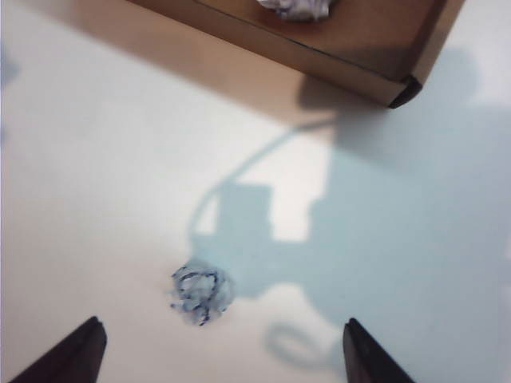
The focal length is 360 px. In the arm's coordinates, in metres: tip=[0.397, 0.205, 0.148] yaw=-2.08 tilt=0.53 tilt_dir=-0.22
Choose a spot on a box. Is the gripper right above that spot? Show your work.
Box: pixel (377, 48)
Where the gripper would land: (279, 247)
Gap right in the picture ≈ 0.049 m
Gap up in the picture ≈ 0.107 m
Picture right, in the arm's axes = (cos(yaw), sin(yaw)) = (cos(-2.08), sin(-2.08)) = (-0.487, -0.873)
Picture up, in the arm's axes = (-sin(yaw), cos(yaw)) = (0.873, -0.487)
Move = gap right × picture right + gap up × picture up = 0.049 × (-0.487, -0.873) + 0.107 × (0.873, -0.487) = (0.070, -0.095) m
Target = tip + move = (0.397, 0.205) + (0.070, -0.095) = (0.467, 0.110) m
Distance to move = √(0.070² + (-0.095)²) = 0.118 m
Lined up (within 0.02 m)? 0.118 ≥ 0.02, so no
